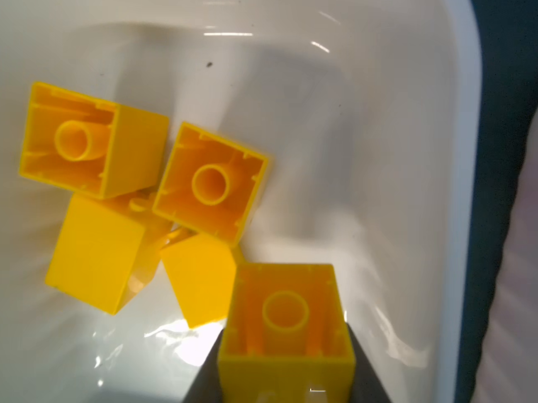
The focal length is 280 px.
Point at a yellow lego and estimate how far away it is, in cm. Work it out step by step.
Position in the image: (93, 143)
Endpoints: (78, 192), (104, 100)
Size in the image = sqrt((104 - 78)^2 + (192 - 100)^2) = 96 px
True size ≈ 3.2 cm
Distance = focal length * true size / size in the image = 280 * 3.2 / 96 = 9.3 cm
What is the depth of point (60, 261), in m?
0.110
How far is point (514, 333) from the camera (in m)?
0.115
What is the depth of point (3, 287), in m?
0.110
